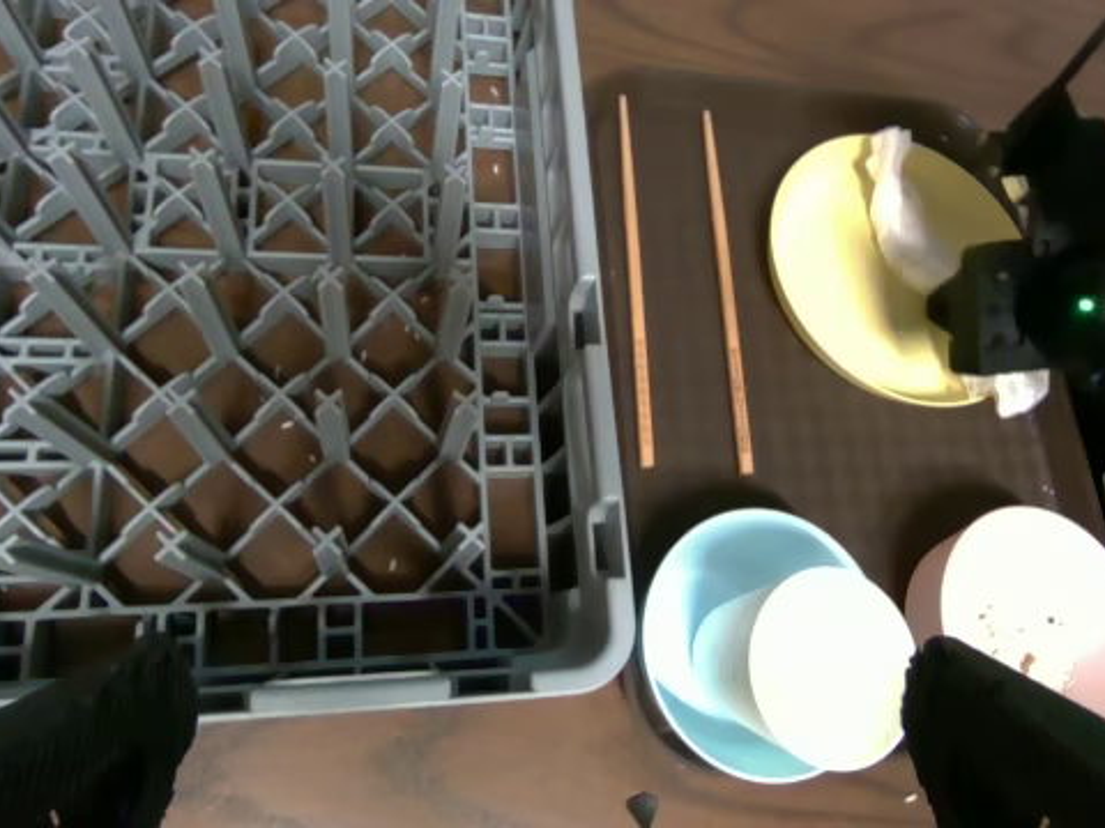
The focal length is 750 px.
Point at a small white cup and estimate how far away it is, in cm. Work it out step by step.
Position in the image: (802, 647)
Edge pixels: (766, 739), (862, 577)
Size in pixels = sqrt((862 - 766)^2 + (739 - 577)^2) = 188 px
True size: about 7.7 cm
Depth = focal length * true size / size in pixels = 750 * 7.7 / 188 = 30.7 cm
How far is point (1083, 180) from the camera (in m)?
0.349
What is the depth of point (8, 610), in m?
0.312
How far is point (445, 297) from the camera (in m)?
0.397
